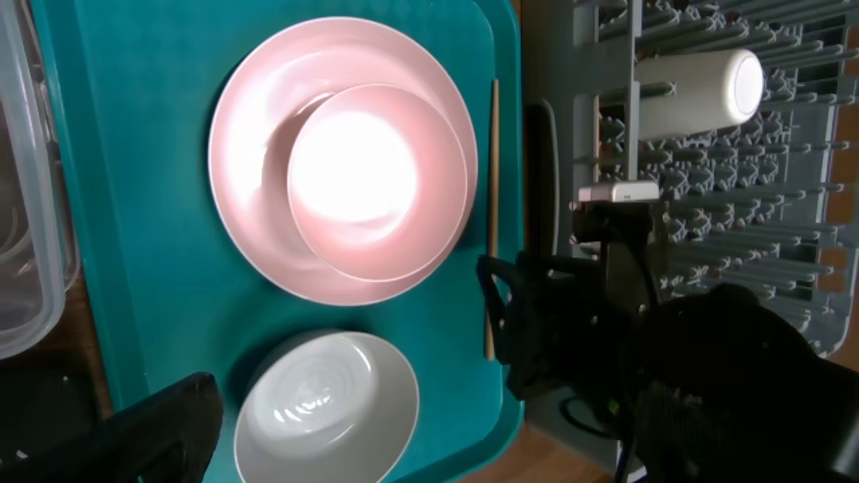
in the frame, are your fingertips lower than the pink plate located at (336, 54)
yes
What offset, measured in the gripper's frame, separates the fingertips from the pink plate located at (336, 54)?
left by 2.4 inches; up by 2.3 inches; forward by 9.3 inches
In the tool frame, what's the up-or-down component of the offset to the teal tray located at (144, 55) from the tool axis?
up by 2.4 inches
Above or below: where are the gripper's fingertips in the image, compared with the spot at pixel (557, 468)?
above
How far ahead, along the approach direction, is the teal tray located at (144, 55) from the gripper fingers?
~7.4 inches
